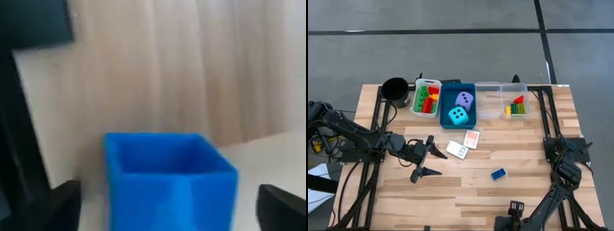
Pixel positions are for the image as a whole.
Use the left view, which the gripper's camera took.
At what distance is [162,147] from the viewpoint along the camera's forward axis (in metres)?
0.102

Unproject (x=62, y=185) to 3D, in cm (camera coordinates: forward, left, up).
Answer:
(9.9, 2.7, -2.1)

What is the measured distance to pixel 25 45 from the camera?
8.8 cm

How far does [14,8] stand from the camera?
3.33 inches

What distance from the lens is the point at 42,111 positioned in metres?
0.099

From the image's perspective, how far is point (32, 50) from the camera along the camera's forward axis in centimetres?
9.4

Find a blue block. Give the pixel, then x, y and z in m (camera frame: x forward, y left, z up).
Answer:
(169, 223), at (0.080, -0.004, -0.026)

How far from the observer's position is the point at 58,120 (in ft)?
0.331

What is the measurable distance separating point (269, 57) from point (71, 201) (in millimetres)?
75

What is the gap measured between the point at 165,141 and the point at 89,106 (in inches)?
0.99

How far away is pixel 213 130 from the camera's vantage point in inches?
4.42

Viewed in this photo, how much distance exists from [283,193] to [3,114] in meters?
0.083

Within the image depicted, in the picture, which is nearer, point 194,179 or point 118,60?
point 194,179

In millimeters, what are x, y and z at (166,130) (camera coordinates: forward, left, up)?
(109, -4, -5)

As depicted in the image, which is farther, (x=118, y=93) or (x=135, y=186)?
(x=118, y=93)

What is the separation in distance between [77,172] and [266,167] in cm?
6.5

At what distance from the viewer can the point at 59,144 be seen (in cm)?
10.3
